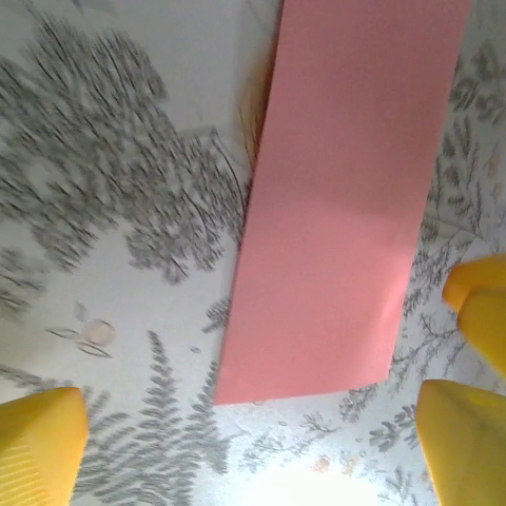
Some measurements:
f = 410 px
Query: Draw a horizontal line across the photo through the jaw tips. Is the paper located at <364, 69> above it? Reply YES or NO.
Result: YES.
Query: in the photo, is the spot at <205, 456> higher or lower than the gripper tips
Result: Lower.
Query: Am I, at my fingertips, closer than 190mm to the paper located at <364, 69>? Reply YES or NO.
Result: YES.
